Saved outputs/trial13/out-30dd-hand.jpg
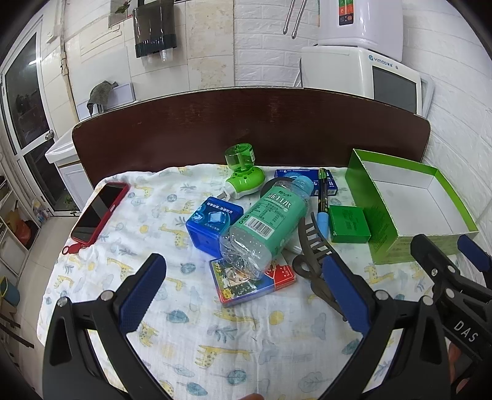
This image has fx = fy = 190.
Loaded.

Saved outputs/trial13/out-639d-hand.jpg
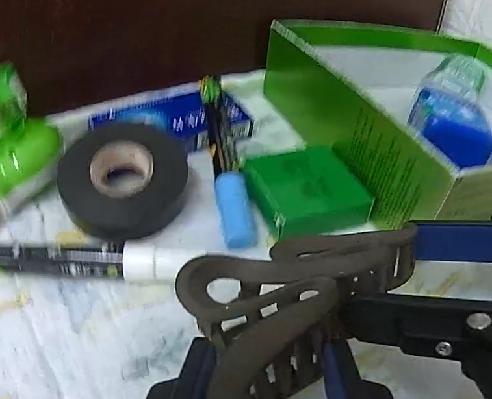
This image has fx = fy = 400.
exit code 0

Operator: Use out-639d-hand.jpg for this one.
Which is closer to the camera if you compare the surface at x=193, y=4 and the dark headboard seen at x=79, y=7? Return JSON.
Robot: {"value": "dark headboard seen at x=79, y=7"}
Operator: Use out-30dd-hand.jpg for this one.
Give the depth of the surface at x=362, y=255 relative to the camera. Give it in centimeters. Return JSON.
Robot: {"value_cm": 23}
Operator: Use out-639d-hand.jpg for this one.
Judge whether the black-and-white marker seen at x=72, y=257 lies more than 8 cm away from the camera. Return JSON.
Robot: {"value": true}
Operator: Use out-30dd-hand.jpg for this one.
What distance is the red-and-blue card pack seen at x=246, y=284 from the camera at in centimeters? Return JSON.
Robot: {"value_cm": 19}
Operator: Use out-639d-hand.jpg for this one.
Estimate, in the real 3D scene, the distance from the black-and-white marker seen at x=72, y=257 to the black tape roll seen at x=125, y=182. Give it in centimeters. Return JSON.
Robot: {"value_cm": 6}
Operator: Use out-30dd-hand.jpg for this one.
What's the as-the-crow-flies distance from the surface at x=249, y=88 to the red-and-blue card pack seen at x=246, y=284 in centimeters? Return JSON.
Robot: {"value_cm": 27}
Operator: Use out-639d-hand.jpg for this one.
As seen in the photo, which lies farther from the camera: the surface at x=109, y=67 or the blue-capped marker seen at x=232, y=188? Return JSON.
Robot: {"value": "surface at x=109, y=67"}
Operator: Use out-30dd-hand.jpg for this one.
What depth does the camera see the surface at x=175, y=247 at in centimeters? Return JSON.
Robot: {"value_cm": 25}
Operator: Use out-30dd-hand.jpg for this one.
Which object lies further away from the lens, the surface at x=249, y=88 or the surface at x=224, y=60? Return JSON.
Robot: {"value": "surface at x=224, y=60"}
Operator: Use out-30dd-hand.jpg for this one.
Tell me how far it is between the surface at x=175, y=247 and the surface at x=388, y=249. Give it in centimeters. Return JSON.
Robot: {"value_cm": 29}
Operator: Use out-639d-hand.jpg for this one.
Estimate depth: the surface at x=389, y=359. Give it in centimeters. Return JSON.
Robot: {"value_cm": 16}
